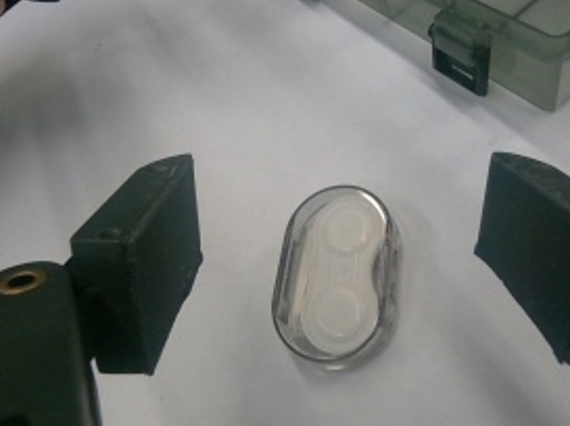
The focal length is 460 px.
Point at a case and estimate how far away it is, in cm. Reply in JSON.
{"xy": [337, 276], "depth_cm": 15.3}
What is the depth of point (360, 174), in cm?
19.0
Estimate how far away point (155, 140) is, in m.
0.249
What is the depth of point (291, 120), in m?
0.219
